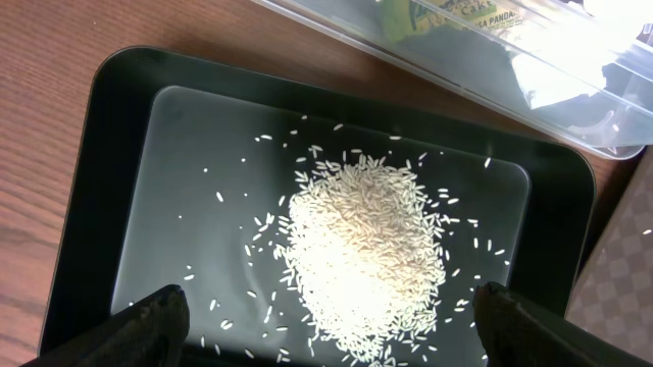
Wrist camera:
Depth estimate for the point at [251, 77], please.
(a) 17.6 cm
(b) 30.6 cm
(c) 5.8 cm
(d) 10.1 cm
a
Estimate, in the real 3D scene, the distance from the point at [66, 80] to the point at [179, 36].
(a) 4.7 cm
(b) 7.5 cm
b
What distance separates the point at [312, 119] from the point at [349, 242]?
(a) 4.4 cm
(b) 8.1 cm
b
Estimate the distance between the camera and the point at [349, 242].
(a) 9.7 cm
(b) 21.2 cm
b
